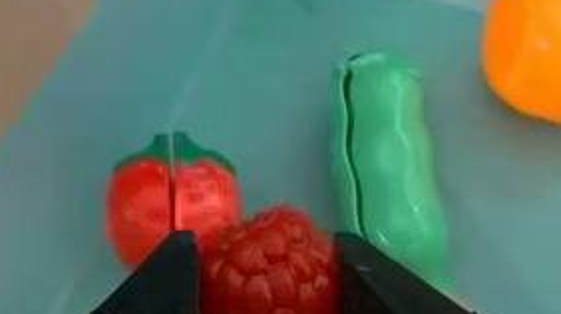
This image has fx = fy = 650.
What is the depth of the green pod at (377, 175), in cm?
19.5
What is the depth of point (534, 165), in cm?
21.5
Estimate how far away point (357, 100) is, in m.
0.209
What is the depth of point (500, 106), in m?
0.227
